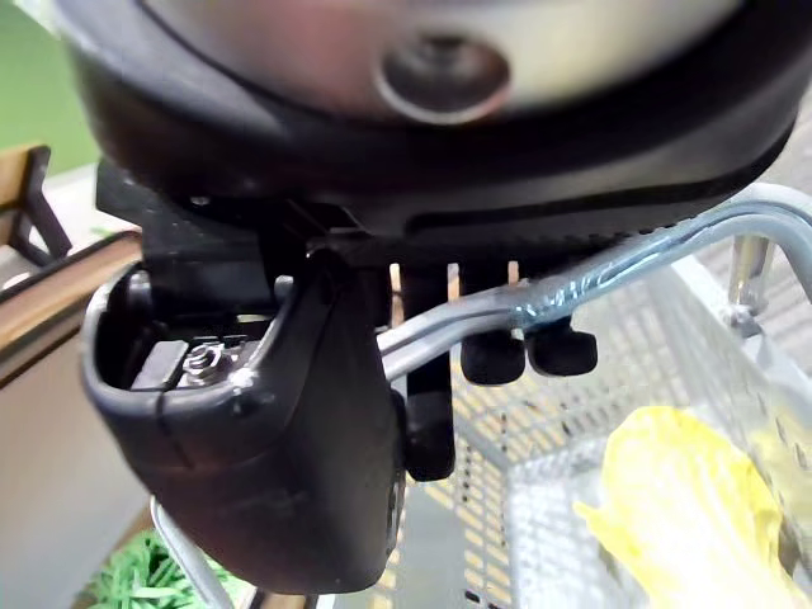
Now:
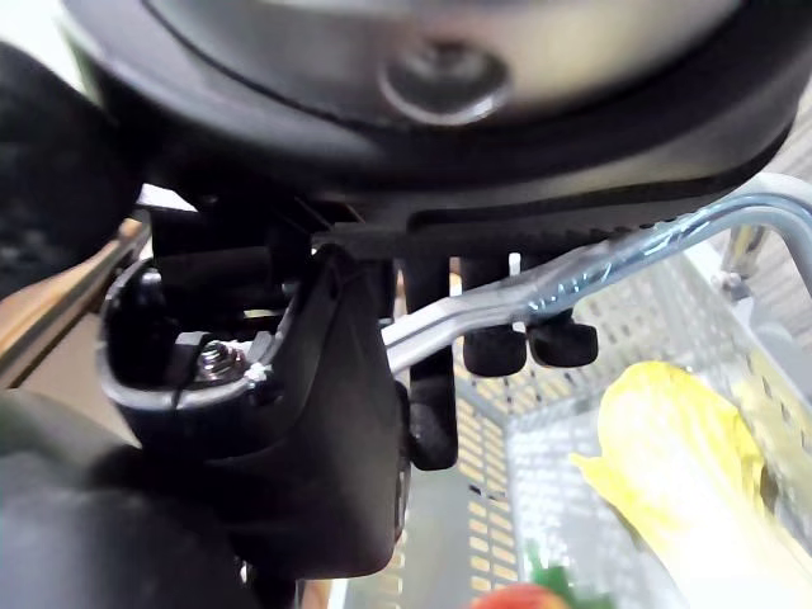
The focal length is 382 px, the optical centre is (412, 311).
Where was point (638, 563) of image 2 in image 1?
out of view
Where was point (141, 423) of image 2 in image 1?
on the gripper
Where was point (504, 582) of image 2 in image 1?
out of view
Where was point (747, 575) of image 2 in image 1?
out of view
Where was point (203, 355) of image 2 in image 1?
on the gripper
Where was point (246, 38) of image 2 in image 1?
moved
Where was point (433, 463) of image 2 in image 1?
on the gripper
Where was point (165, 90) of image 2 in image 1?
moved
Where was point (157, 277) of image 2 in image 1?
moved
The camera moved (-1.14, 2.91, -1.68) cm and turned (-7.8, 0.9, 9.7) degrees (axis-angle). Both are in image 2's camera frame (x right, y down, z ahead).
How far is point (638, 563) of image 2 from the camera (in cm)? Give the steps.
Match in image 1: out of view, so can't triangulate
Depth ≈ 24.4 cm
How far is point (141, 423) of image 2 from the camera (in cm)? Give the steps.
Match in image 1: it moves with the camera, so can't triangulate
Depth ≈ 5.0 cm
